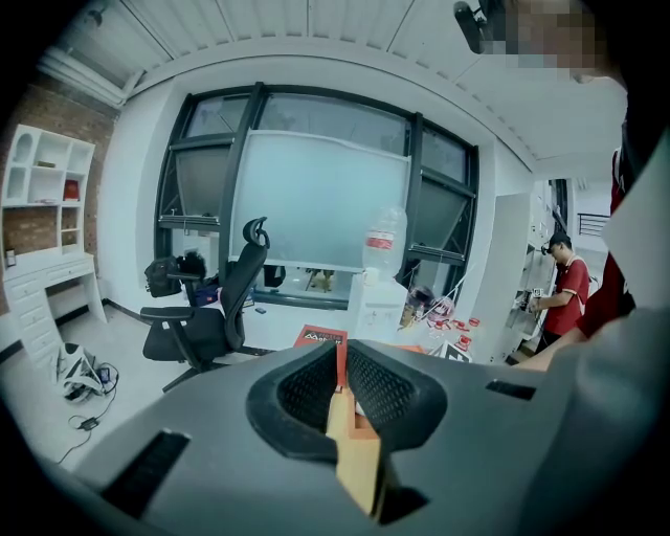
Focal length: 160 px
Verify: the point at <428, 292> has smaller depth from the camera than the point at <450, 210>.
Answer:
No.
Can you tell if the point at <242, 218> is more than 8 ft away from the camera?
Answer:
No.
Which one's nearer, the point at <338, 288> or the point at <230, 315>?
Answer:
The point at <230, 315>.
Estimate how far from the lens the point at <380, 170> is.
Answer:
Around 4.5 ft.
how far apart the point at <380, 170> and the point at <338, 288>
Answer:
Around 4.1 ft.
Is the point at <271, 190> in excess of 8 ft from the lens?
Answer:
No.
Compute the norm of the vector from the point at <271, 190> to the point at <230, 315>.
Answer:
Around 3.6 ft.
